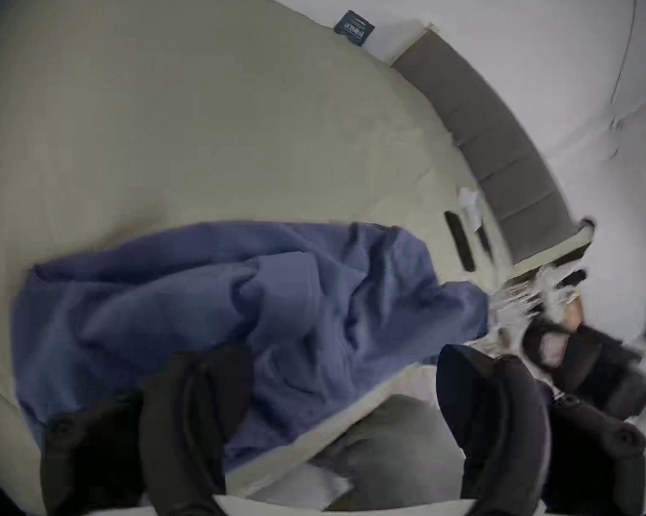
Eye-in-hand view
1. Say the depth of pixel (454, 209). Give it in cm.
53.4 centimeters
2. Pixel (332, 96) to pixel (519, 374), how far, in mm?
466 millimeters
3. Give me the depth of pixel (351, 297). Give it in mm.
201 millimeters
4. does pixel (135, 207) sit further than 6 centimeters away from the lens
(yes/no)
Yes
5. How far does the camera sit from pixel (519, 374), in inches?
2.3 inches
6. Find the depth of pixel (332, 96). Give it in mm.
377 millimeters
